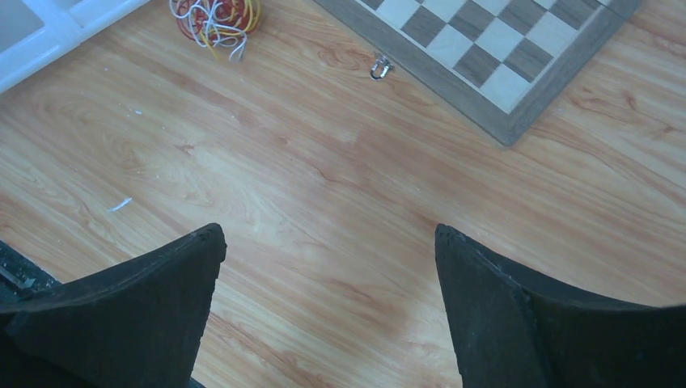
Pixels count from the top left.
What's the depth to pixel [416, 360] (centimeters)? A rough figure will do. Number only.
32
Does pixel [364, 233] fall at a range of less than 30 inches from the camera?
yes
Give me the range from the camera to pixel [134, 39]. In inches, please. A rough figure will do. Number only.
16
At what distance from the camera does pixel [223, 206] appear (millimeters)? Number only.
364
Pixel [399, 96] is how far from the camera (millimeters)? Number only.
343
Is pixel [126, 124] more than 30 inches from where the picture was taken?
no
